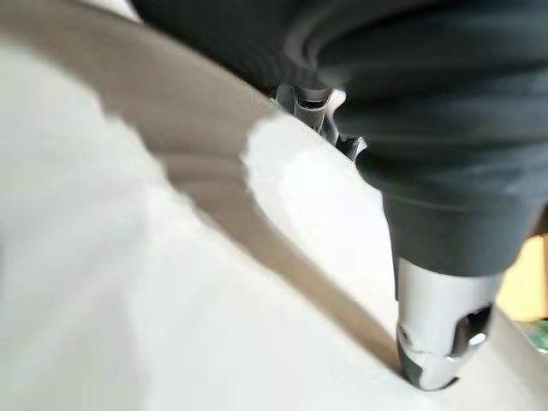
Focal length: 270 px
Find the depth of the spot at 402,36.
8.2 centimetres.
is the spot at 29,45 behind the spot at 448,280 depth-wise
Yes.
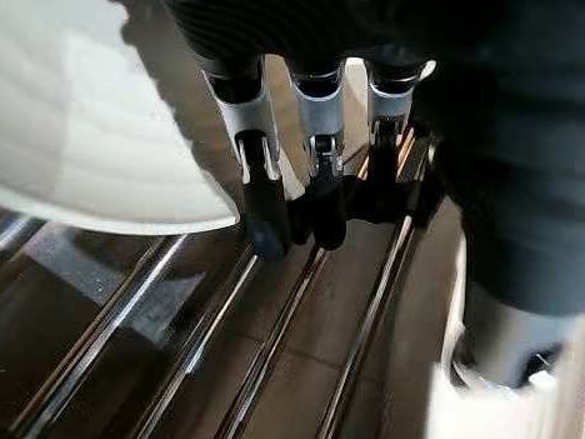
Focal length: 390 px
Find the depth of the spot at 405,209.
17.5 centimetres.
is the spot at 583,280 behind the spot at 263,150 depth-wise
No.
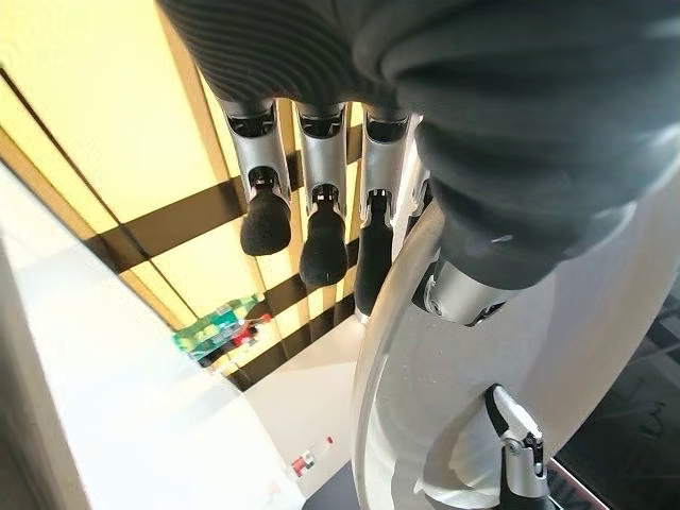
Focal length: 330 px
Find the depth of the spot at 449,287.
10.1 centimetres.
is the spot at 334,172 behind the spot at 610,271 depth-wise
No.
